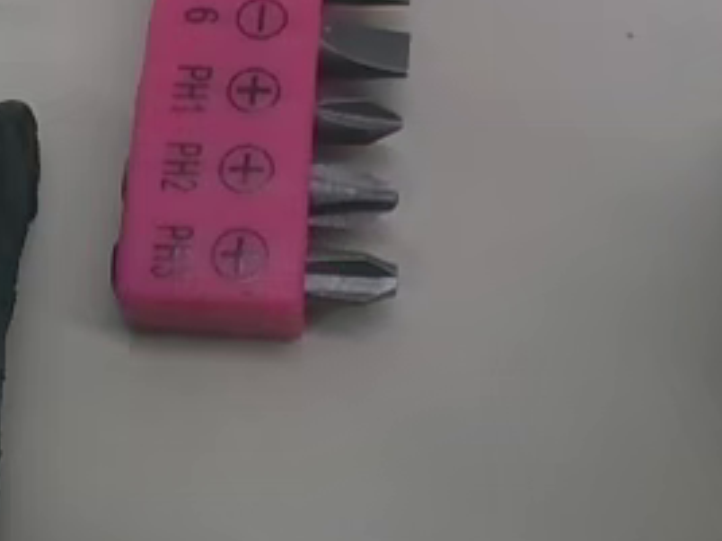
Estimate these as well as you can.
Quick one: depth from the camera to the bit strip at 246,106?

90 millimetres

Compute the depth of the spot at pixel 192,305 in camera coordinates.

87 millimetres

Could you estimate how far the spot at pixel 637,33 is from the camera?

106 millimetres

